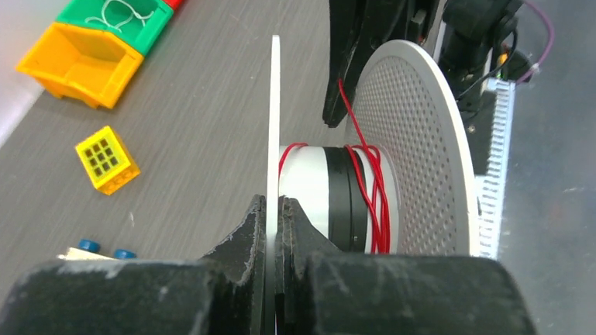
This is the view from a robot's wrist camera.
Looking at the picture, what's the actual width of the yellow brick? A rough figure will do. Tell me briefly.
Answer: The yellow brick has a width of 7 cm.
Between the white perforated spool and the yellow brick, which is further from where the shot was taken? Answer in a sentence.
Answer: Of the yellow brick and the white perforated spool, the more distant from the viewpoint is the yellow brick.
